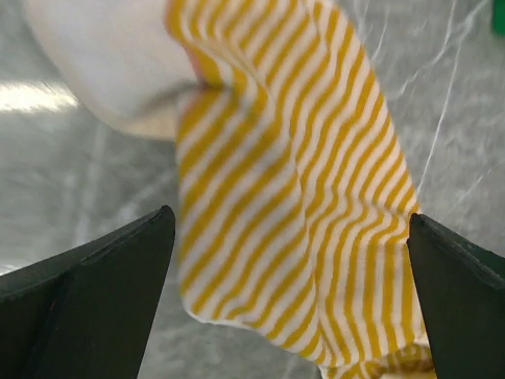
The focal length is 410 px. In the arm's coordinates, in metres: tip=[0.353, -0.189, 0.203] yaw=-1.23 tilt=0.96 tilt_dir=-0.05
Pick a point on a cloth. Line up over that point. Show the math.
Cloth: at (250, 239)
Spot straight below the gripper: (189, 191)
Error right in the image ≈ 0.044 m
Error up in the image ≈ -0.038 m
Image right, in the arm's axes = (cos(yaw), sin(yaw)) = (cos(-1.23), sin(-1.23)) = (0.334, -0.942)
Image up, in the arm's axes = (-sin(yaw), cos(yaw)) = (0.942, 0.334)
Move = error right · image right + error up · image up = 0.044 · (0.334, -0.942) + (-0.038) · (0.942, 0.334) = (-0.021, -0.054) m
New position = tip + move = (0.353, -0.189) + (-0.021, -0.054) = (0.332, -0.243) m
Distance to move = √((-0.021)² + (-0.054)²) = 0.058 m
Lined up already (within 0.02 m)? 0.058 ≥ 0.02, so no
